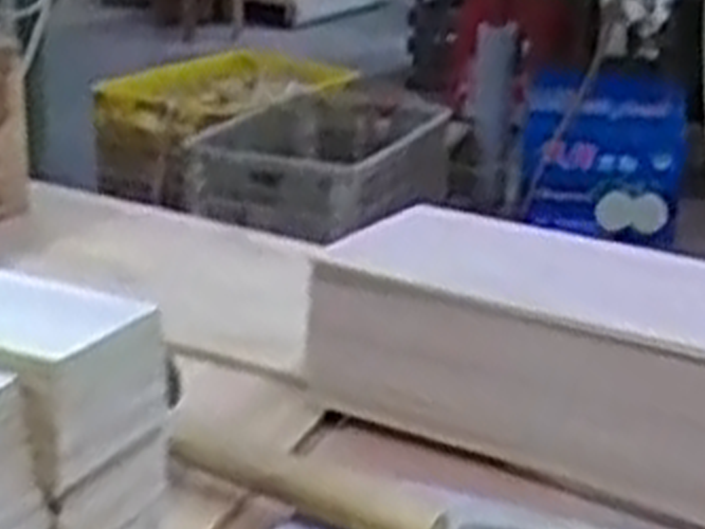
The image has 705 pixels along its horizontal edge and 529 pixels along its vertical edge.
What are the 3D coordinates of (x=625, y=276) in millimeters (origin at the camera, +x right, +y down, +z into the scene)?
(193, 8, 1021)

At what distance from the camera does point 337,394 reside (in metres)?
1.026

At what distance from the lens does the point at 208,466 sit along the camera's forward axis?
91.9cm

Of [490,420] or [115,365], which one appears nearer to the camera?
[115,365]

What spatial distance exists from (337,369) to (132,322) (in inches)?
11.47

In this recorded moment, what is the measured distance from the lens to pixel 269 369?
109.1cm

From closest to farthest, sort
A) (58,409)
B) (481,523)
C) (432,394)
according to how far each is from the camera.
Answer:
(58,409) < (481,523) < (432,394)

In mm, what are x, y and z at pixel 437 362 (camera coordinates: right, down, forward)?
(57, 66, 969)

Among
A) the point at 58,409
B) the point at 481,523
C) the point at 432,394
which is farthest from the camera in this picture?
the point at 432,394

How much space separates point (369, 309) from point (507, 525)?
192mm

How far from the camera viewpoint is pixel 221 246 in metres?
1.329

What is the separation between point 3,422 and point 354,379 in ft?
1.180

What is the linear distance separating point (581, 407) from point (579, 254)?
0.170 metres

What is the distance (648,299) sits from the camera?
39.87 inches

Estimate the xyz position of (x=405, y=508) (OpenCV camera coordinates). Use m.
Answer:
(0.031, 0.144, 0.856)

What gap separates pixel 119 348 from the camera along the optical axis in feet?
2.417

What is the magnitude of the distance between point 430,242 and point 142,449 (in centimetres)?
41.8

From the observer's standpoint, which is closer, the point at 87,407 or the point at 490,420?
the point at 87,407

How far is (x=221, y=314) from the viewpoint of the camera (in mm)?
1265

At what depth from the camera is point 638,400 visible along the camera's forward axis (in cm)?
88.0

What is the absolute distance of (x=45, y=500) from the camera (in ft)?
2.359

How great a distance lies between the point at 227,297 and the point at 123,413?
1.740ft

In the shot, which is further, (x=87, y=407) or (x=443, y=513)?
(x=443, y=513)
